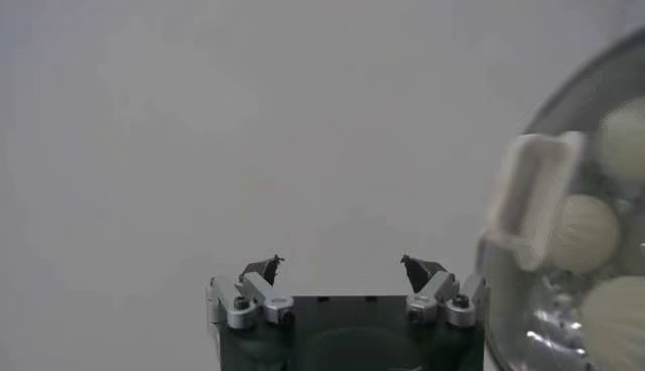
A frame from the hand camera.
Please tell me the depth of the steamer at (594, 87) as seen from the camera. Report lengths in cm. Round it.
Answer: About 27 cm
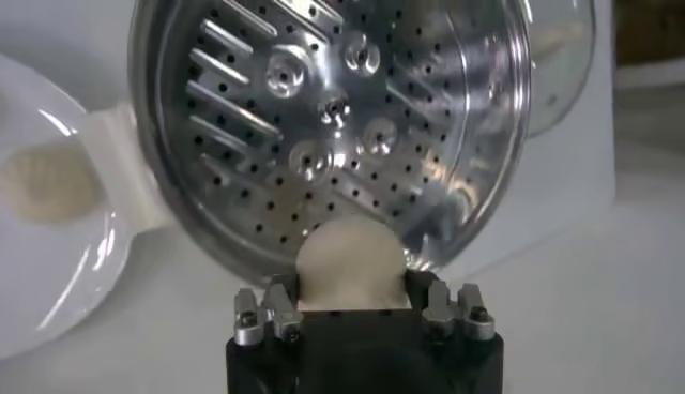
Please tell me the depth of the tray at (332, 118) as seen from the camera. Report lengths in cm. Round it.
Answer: About 32 cm
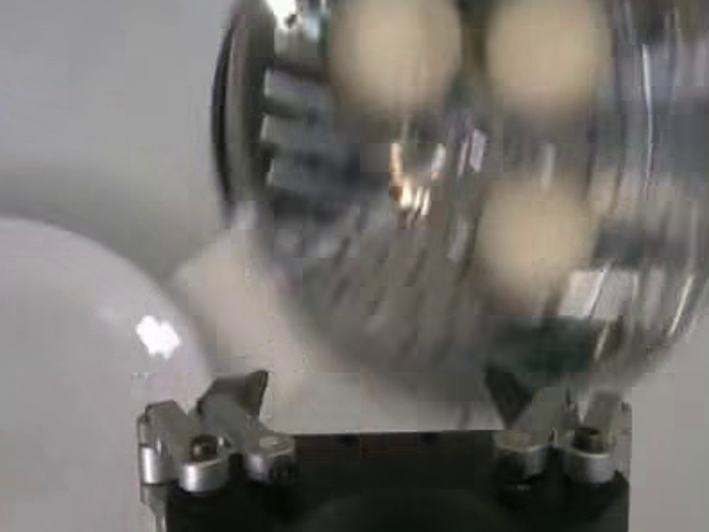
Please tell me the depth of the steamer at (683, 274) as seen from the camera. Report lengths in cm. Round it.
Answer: About 33 cm
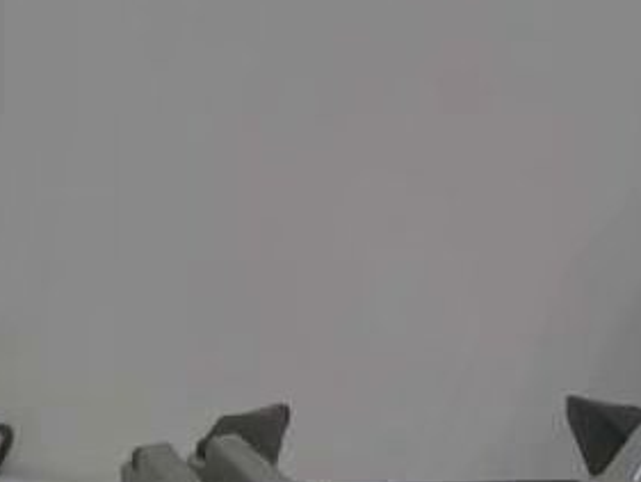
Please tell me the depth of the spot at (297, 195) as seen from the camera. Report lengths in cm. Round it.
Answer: About 57 cm
